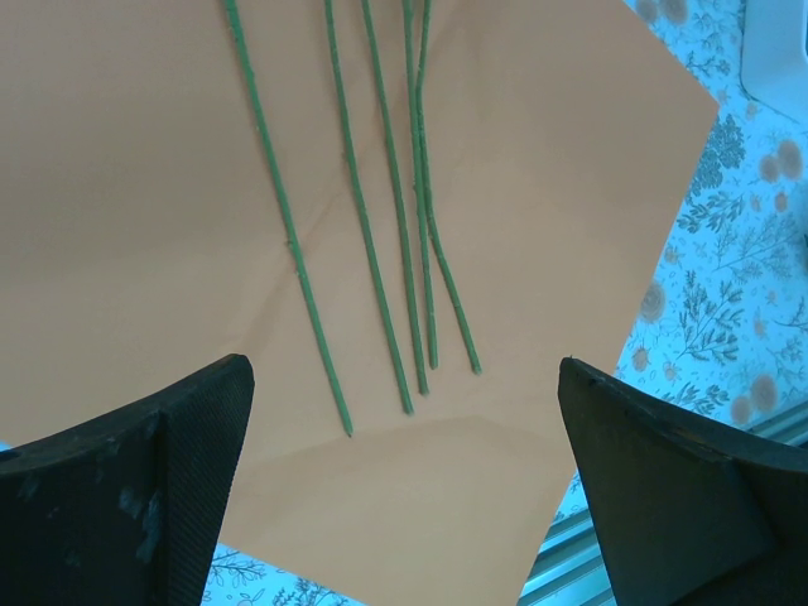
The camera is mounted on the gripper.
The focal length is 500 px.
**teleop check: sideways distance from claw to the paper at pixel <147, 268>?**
left by 15.4 centimetres

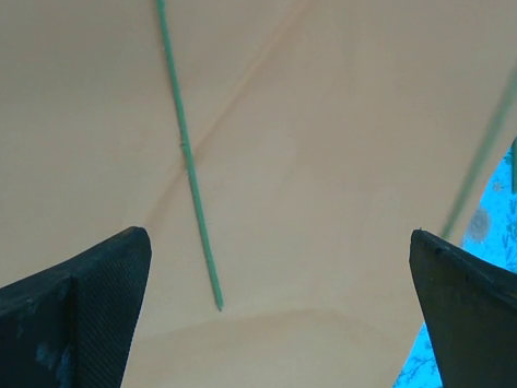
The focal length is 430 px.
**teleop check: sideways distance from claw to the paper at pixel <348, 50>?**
right by 6.6 centimetres

